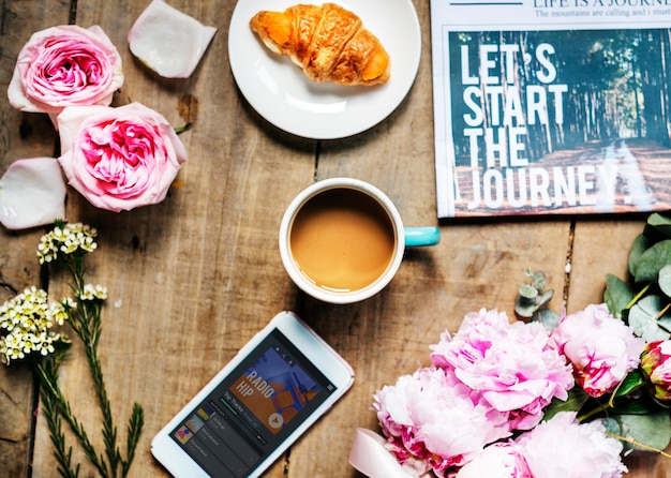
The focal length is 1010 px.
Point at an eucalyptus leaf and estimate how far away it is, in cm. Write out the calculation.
Location: (616, 295)
Edges: (614, 275), (620, 317)
Span in the image = √((620 - 614)² + (317 - 275)²) = 42 px
Actual span ≈ 3.2 cm
Distance from the camera = focal length × actual span / span in the image = 1010 × 3.2 / 42 = 77.0 cm
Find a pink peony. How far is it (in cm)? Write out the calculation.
Location: (506, 364)
Edges: (445, 332), (565, 399)
Span in the image = √((565 - 445)² + (399 - 332)²) = 137 px
Actual span ≈ 9.5 cm
Distance from the camera = focal length × actual span / span in the image = 1010 × 9.5 / 137 = 70.0 cm
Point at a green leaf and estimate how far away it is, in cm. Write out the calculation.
Location: (567, 404)
Edges: (542, 417), (586, 392)
Span in the image = √((586 - 542)² + (417 - 392)²) = 51 px
Actual span ≈ 3.7 cm
Distance from the camera = focal length × actual span / span in the image = 1010 × 3.7 / 51 = 73.3 cm
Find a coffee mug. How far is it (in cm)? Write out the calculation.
Location: (346, 240)
Edges: (280, 244), (438, 234)
Span in the image = √((438 - 280)² + (244 - 234)²) = 158 px
Actual span ≈ 11.9 cm
Distance from the camera = focal length × actual span / span in the image = 1010 × 11.9 / 158 = 76.1 cm
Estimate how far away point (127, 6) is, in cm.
78.9
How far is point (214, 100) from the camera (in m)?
0.791
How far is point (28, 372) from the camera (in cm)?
79.7
